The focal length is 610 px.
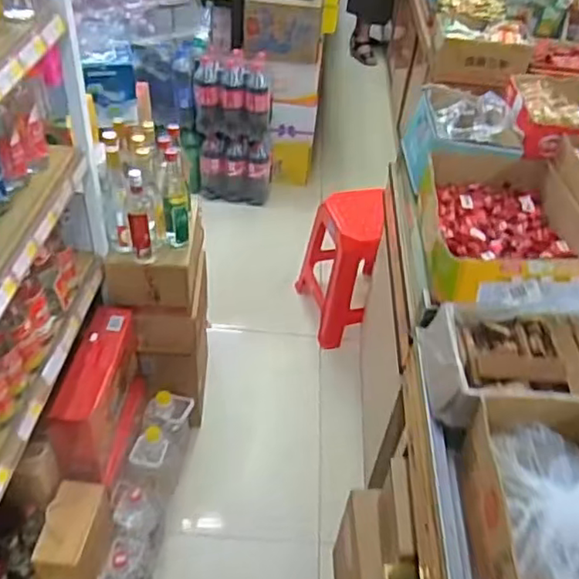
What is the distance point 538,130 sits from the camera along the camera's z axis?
135.4 centimetres

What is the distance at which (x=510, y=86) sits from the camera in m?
1.450

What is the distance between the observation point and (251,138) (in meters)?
2.559

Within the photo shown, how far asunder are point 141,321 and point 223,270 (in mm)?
1183

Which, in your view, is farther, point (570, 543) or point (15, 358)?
point (15, 358)

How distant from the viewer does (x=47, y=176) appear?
1240mm

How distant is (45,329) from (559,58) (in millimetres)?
2089

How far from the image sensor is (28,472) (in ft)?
4.441

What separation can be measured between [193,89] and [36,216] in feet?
4.638

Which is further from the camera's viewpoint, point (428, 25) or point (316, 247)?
point (428, 25)

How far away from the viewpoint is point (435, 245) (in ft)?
3.818

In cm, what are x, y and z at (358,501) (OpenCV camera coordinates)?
(16.3, 50.1, 143.9)

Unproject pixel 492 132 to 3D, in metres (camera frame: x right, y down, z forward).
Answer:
(0.465, -0.360, 1.410)

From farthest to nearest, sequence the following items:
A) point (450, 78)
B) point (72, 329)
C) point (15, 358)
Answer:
point (450, 78) > point (72, 329) > point (15, 358)

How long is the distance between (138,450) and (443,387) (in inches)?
36.30

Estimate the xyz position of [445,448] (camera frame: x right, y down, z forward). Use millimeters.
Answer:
(265, 269, 1032)

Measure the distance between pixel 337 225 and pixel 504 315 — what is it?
97.5 centimetres

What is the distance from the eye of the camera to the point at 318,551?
170.4 cm

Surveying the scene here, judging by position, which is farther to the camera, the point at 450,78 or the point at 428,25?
the point at 428,25

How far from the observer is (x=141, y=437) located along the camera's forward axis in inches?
64.74

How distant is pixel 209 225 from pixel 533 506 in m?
2.033

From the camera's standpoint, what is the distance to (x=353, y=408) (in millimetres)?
2256

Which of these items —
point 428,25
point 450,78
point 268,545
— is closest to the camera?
point 268,545
